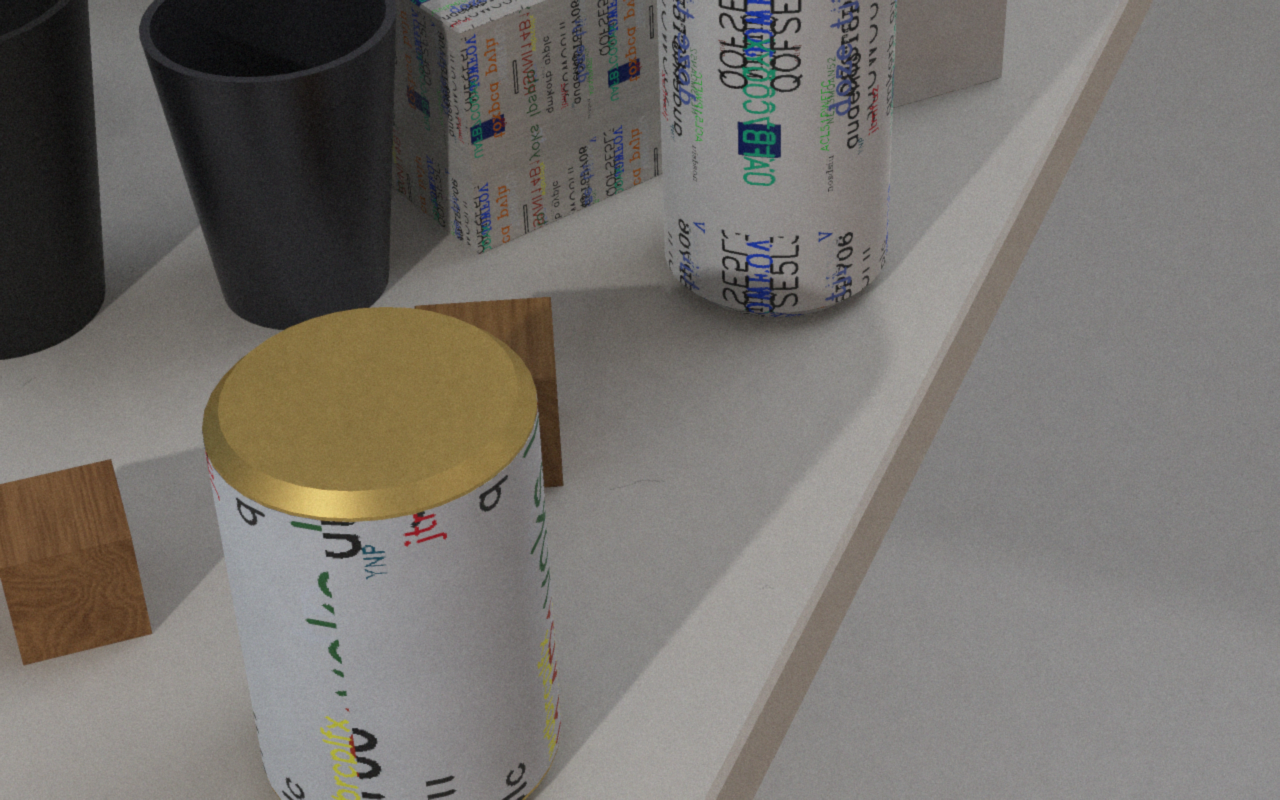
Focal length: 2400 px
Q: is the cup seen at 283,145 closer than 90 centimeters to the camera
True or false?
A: True.
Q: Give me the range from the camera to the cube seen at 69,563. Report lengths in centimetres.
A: Looks like 60.8 centimeters.
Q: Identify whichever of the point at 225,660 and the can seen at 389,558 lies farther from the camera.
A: It's the point at 225,660.
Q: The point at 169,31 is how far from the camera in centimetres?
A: Roughly 71.1 centimeters.
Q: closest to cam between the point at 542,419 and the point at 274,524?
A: Pretty sure it's the point at 274,524.
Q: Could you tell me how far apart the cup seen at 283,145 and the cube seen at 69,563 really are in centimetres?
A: Around 14.4 centimeters.
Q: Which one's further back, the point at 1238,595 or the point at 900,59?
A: The point at 1238,595 is the farther one.
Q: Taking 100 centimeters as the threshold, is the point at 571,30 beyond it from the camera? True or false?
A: False.
